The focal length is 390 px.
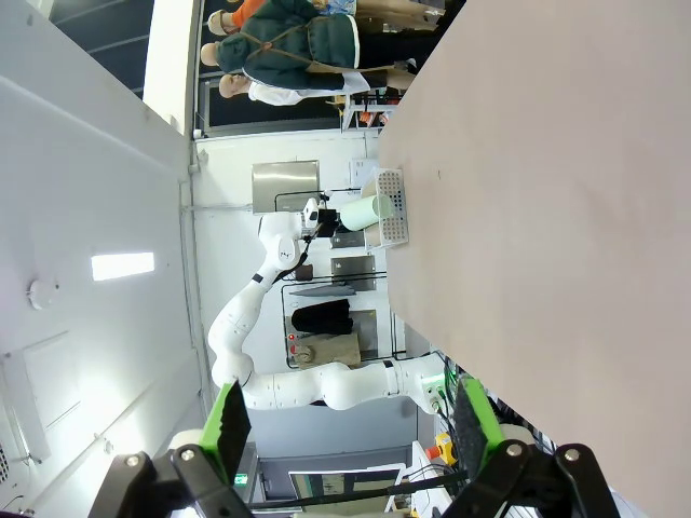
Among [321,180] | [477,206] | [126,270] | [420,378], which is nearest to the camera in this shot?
[477,206]

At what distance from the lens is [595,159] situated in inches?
11.57

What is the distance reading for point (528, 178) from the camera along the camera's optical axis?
41.5cm

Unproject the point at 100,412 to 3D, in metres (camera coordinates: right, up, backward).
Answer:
(-1.579, -0.879, -2.059)

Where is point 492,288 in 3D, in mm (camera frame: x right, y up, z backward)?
(209, -19, -540)

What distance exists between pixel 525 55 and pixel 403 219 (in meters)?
0.66

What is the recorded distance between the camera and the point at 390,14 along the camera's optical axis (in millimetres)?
2050

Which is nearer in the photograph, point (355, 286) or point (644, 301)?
point (644, 301)

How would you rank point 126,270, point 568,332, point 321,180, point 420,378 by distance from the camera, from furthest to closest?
point 321,180 → point 126,270 → point 420,378 → point 568,332

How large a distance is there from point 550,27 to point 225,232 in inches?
165.10

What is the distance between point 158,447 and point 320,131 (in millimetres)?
3593

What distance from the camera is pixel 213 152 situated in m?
4.08

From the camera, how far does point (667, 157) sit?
208 millimetres

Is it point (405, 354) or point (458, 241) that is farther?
point (405, 354)

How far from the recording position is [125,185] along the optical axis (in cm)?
263.8

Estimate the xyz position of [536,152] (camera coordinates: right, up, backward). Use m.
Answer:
(0.210, 0.137, -0.390)

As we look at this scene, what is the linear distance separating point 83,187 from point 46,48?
3.087 ft

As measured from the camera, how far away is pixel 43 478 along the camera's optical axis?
1352 mm

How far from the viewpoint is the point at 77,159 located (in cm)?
196.1

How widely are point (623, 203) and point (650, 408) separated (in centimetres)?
17.1

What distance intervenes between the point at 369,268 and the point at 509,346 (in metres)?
3.90

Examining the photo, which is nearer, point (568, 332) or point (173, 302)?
point (568, 332)

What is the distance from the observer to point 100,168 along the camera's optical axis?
7.411ft
